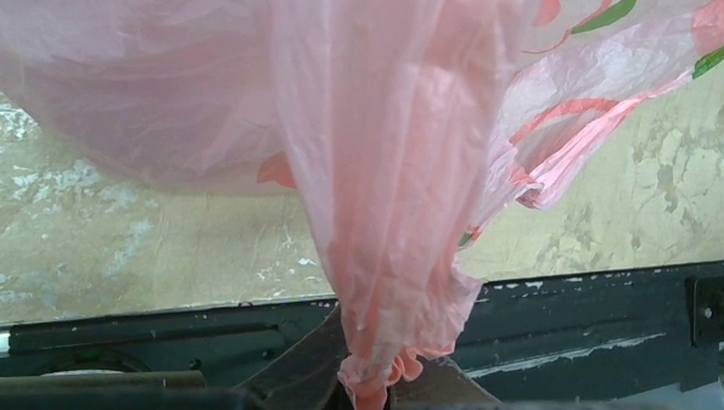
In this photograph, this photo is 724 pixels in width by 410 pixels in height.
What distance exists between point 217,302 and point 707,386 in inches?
19.59

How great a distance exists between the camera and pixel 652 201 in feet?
1.555

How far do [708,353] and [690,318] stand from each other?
5.0 centimetres

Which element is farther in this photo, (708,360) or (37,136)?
(708,360)

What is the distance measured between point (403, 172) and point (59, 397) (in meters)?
0.050

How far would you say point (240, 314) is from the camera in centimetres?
31.0

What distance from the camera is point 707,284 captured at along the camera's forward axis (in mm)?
499

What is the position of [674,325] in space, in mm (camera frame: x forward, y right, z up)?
(482, 305, -117)

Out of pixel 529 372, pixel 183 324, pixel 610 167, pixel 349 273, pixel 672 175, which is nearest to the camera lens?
pixel 349 273

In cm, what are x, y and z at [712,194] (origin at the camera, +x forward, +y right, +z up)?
(51.6, 36.8, 1.2)

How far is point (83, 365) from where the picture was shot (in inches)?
10.21

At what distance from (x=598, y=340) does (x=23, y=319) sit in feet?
1.344

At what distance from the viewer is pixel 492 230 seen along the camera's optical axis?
391 millimetres

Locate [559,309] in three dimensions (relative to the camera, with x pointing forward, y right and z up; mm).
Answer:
(418, 163, -86)

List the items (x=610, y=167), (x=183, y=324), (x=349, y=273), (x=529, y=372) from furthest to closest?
(x=610, y=167), (x=529, y=372), (x=183, y=324), (x=349, y=273)

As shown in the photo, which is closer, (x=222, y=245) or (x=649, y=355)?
(x=222, y=245)

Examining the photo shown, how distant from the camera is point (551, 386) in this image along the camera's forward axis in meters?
0.409

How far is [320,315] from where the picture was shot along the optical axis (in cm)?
33.1

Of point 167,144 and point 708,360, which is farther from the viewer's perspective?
point 708,360

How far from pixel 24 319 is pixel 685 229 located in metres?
0.542

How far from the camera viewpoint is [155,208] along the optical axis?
0.957 ft

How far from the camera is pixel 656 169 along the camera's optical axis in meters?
0.475

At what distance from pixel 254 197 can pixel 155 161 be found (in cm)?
5.8
